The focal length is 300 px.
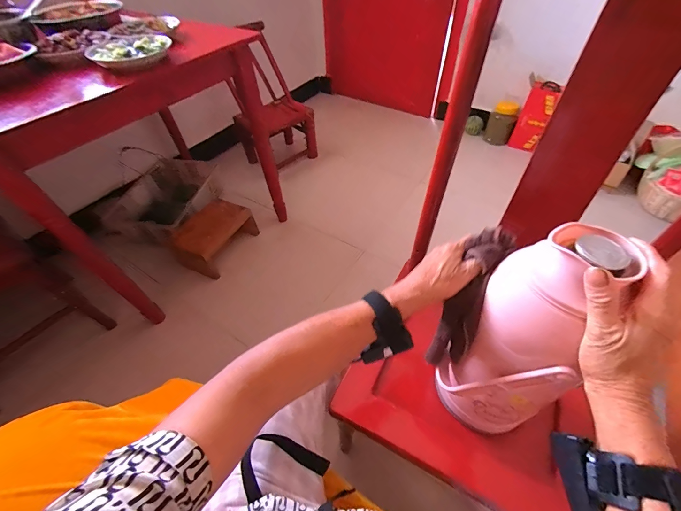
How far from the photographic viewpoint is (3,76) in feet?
2.084

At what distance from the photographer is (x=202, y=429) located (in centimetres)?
23.9

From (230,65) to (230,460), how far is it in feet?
3.447

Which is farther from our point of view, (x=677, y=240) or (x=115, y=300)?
(x=115, y=300)

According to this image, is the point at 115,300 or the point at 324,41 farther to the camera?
the point at 324,41

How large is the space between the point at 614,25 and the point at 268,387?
56.6 cm

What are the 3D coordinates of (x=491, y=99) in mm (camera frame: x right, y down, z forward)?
(976, -1004, 1960)

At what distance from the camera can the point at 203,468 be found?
21.4 centimetres

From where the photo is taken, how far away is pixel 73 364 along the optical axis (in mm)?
1060

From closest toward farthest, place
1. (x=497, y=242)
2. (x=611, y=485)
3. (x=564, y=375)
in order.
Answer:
(x=611, y=485), (x=564, y=375), (x=497, y=242)

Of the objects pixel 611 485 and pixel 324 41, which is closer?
pixel 611 485

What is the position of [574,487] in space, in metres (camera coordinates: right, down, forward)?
(0.211, 0.209, 0.274)

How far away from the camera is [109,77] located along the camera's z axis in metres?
0.713

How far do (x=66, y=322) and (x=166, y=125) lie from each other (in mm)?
872

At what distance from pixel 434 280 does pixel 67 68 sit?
33.17 inches

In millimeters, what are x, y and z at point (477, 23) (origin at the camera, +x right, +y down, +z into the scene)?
(182, -309, 404)

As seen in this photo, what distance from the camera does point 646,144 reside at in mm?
1557

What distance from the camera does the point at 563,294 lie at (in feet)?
0.966

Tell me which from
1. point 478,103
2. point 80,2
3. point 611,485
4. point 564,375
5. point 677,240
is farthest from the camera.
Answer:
point 478,103

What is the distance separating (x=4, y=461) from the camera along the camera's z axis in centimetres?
41.5

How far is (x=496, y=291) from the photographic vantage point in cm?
35.7

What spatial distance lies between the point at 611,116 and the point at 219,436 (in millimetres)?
601

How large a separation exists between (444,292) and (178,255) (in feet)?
3.469
